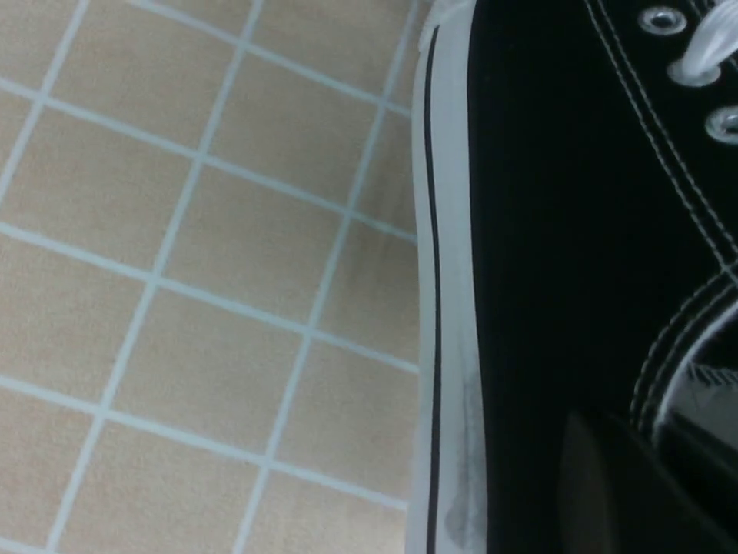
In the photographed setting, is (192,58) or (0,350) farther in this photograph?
(192,58)

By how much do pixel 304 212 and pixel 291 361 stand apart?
0.05 metres

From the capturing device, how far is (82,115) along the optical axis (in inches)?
8.66

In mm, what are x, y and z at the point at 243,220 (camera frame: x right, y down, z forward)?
(-41, -19, 226)

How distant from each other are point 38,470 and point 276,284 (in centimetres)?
8.8

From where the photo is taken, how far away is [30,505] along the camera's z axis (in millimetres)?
195

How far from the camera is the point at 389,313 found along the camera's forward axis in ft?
0.76

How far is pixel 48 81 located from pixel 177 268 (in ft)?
0.24

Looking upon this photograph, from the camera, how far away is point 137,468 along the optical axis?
0.668 feet

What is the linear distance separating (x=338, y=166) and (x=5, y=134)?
4.13 inches

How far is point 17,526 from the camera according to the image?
193mm

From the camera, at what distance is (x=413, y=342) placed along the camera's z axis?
0.23 meters

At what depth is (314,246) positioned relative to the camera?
230 millimetres

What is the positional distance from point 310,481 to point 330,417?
0.80 inches

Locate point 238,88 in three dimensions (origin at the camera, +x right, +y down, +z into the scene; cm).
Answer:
(-4.4, -6.4, 23.5)

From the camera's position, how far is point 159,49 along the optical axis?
0.756 ft

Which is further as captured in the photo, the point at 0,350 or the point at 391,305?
the point at 391,305

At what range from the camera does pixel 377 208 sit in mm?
238

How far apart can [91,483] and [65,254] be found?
6.9 centimetres

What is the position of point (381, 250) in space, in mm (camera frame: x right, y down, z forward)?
(4, -9, 236)
